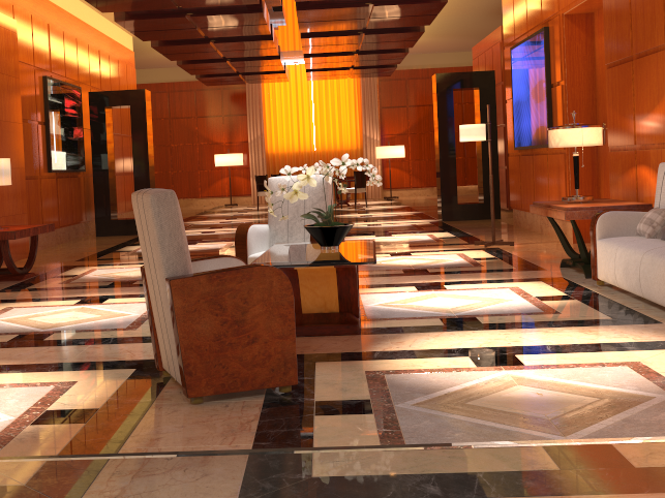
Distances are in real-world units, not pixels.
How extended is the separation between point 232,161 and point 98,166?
10.5m

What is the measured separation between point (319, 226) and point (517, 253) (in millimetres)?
4613

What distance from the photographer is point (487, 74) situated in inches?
606

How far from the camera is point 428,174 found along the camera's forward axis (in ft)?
88.8

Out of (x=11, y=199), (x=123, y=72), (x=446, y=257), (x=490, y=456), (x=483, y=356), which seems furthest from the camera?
(x=123, y=72)

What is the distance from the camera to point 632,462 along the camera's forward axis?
0.88 meters

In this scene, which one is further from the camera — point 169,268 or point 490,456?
point 169,268

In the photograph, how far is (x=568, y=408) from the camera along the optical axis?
3.84m

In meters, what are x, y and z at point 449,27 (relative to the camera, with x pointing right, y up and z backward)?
(2.77, 5.27, -21.70)

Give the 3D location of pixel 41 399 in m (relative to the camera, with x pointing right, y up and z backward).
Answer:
(-1.37, -0.71, -4.28)

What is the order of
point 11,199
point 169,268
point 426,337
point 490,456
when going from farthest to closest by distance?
point 11,199, point 426,337, point 169,268, point 490,456

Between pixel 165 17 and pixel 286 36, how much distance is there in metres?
8.91

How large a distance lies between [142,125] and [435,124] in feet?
16.5

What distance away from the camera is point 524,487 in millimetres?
827

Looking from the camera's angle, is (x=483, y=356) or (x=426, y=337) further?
(x=426, y=337)

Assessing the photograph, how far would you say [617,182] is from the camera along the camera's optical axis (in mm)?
8903

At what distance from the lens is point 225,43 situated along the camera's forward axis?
15968mm

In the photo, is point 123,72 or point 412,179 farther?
point 412,179

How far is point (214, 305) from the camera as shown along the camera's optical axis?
4.04m

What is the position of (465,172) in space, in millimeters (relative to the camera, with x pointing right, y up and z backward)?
(3898, 2272, -27111)

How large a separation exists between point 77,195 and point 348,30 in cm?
546

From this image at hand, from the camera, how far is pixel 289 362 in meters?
4.19

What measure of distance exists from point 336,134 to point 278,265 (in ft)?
72.1
